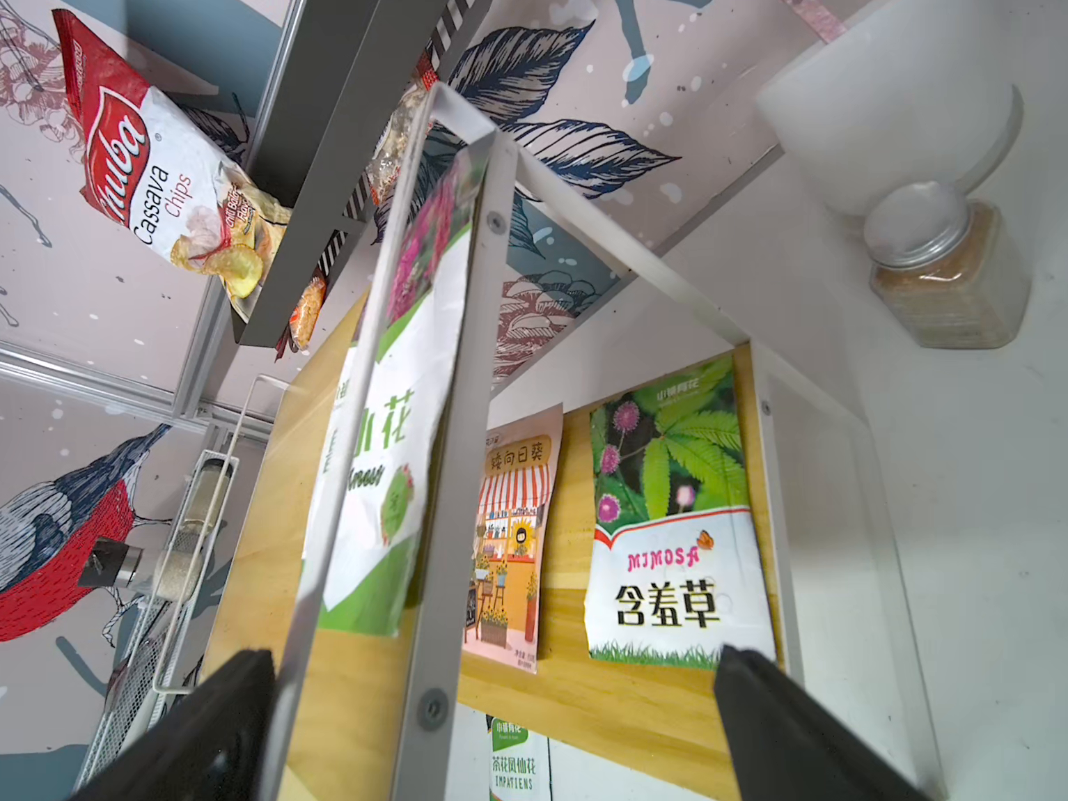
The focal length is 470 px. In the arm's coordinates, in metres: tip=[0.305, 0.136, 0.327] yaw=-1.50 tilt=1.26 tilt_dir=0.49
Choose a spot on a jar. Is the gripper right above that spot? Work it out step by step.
Jar: at (948, 272)
Going straight down, the gripper lands at: (955, 725)
Offset right in the image ≈ 0.098 m
Offset up in the image ≈ 0.185 m
Image right, in the arm's axes = (cos(yaw), sin(yaw)) = (cos(-1.50), sin(-1.50)) = (0.071, -0.997)
Image up, in the arm's axes = (-sin(yaw), cos(yaw)) = (0.997, 0.071)
Move = offset right × image right + offset up × image up = 0.098 × (0.071, -0.997) + 0.185 × (0.997, 0.071) = (0.191, -0.085) m
Target = tip + move = (0.305, 0.136) + (0.191, -0.085) = (0.496, 0.051) m
Length of the move = √(0.191² + (-0.085)²) = 0.209 m
Lined up (within 0.02 m)? 0.209 ≥ 0.02, so no
